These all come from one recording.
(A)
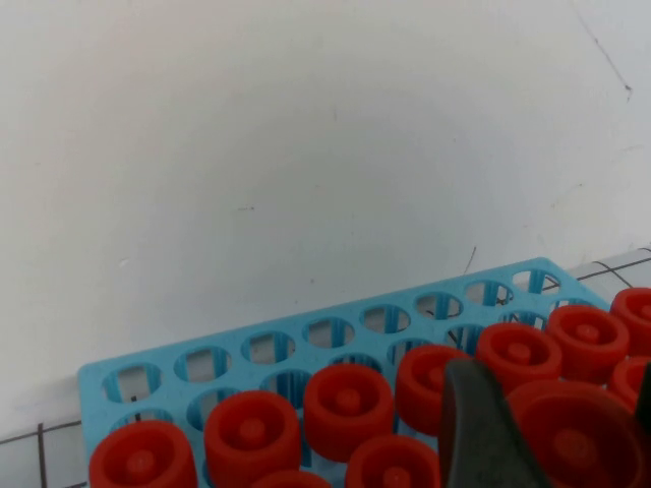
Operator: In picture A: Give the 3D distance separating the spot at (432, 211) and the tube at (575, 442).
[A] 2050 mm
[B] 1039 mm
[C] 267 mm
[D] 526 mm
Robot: [C] 267 mm
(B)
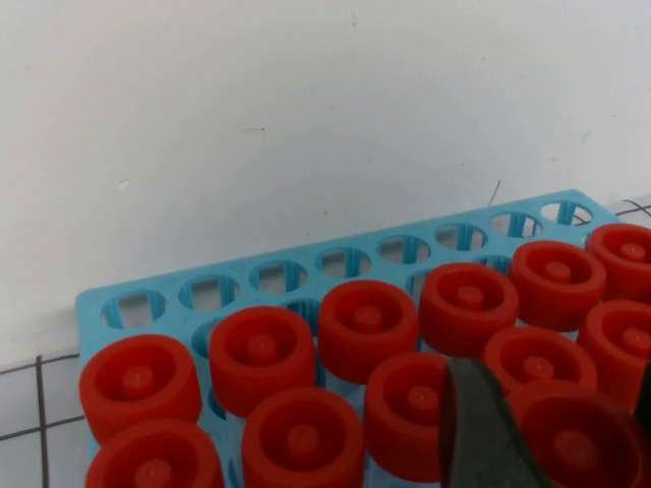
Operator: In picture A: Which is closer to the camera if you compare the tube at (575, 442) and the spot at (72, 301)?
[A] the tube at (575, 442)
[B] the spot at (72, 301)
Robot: [A] the tube at (575, 442)
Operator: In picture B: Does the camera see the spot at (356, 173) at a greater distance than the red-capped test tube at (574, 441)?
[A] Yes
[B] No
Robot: [A] Yes
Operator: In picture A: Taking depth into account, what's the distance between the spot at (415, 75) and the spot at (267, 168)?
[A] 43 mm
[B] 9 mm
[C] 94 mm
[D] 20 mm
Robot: [C] 94 mm
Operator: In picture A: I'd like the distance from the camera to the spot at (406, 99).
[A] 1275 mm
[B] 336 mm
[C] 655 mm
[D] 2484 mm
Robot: [B] 336 mm
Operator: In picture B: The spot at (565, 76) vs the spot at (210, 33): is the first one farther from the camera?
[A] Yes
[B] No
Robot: [A] Yes
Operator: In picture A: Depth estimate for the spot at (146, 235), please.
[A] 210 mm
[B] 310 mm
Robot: [B] 310 mm
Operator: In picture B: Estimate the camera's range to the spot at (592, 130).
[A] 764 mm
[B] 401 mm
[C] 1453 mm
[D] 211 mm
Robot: [B] 401 mm
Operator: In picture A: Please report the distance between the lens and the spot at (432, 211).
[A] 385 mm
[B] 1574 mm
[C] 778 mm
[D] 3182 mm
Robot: [A] 385 mm
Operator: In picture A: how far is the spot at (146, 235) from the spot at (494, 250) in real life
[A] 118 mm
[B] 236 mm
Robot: [B] 236 mm
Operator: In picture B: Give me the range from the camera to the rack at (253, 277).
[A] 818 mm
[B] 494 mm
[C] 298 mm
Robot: [C] 298 mm
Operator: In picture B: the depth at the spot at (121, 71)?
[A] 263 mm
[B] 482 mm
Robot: [A] 263 mm
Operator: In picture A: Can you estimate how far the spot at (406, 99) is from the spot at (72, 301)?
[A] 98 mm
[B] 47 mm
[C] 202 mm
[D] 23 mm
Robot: [C] 202 mm
